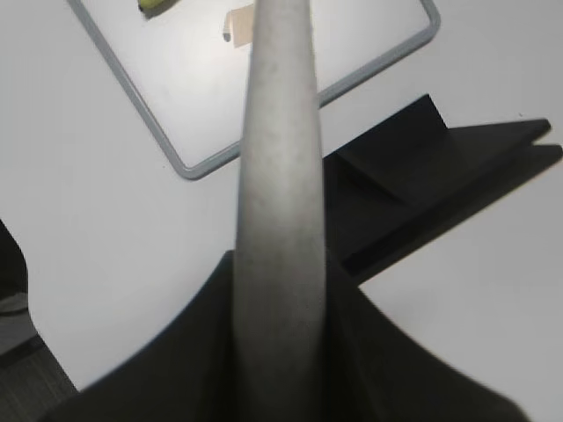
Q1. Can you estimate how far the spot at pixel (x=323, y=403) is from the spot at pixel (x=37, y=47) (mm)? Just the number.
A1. 319

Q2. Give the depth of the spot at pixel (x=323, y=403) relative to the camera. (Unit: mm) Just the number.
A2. 90

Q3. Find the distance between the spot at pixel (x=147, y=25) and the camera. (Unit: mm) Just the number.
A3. 306

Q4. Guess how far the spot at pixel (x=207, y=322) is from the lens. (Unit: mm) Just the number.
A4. 82

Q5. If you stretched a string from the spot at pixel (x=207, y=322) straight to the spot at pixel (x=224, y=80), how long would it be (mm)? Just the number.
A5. 255

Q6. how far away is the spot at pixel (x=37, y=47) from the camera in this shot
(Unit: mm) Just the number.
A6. 307

